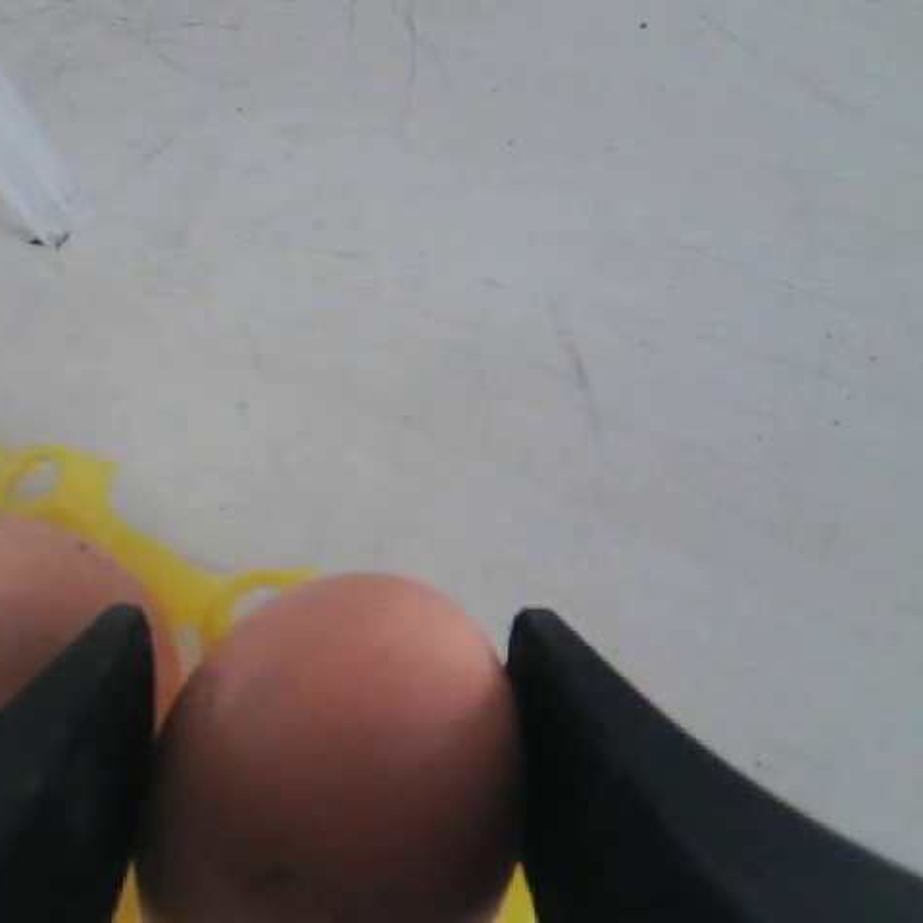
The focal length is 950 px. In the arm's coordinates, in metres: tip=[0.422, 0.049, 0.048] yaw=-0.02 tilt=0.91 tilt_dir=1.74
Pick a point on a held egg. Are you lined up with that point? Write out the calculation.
Held egg: pixel (333, 750)
Going straight down, the gripper lands at: (334, 675)
Offset right in the image ≈ 0.005 m
Offset up in the image ≈ -0.015 m
Image right, in the arm's axes = (cos(yaw), sin(yaw)) = (cos(-0.02), sin(-0.02)) = (1.000, -0.020)
Image up, in the arm's axes = (-sin(yaw), cos(yaw)) = (0.020, 1.000)
Move = offset right × image right + offset up × image up = 0.005 × (1.000, -0.020) + (-0.015) × (0.020, 1.000) = (0.005, -0.015) m
New position = tip + move = (0.422, 0.049) + (0.005, -0.015) = (0.427, 0.034) m
Length of the move = √(0.005² + (-0.015)²) = 0.016 m
Lined up (within 0.02 m)? 0.016 < 0.02, so yes
